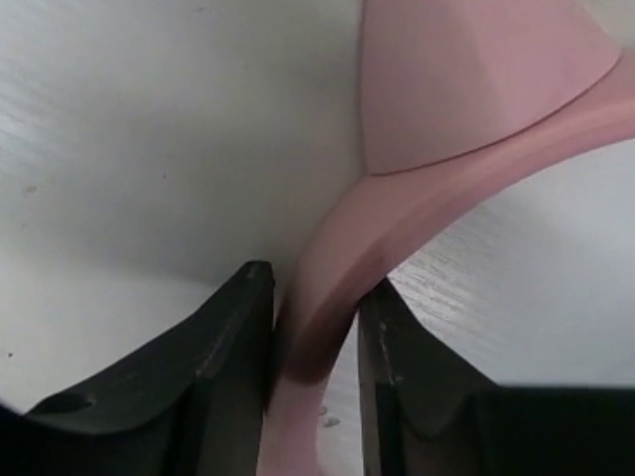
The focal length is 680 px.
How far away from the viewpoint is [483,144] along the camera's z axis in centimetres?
12.1

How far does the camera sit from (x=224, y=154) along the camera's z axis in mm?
134

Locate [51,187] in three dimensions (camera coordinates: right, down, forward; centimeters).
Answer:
(-5.1, -1.0, 13.2)

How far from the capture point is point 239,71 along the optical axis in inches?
4.97

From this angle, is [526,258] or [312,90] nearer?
[312,90]

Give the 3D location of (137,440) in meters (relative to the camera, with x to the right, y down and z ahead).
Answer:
(-0.016, 0.018, 0.061)

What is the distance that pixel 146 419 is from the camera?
68mm

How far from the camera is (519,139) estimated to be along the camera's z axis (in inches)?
4.72

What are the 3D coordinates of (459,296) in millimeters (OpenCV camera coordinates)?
(34, 14, 163)

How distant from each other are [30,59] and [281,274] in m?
0.066

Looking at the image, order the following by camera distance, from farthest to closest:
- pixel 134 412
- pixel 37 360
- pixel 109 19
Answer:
pixel 37 360
pixel 109 19
pixel 134 412

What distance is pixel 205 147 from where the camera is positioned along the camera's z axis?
0.435 ft

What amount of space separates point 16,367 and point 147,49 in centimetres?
7.8

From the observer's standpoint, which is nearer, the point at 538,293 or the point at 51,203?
the point at 51,203

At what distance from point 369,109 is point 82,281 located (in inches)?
2.72

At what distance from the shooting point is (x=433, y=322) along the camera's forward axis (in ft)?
0.544

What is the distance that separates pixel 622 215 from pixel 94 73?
121 millimetres

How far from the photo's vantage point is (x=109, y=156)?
0.130 m

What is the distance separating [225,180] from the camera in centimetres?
13.7

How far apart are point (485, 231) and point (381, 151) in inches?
1.46

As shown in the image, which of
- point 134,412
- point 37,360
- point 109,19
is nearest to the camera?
point 134,412

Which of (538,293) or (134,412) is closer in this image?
(134,412)
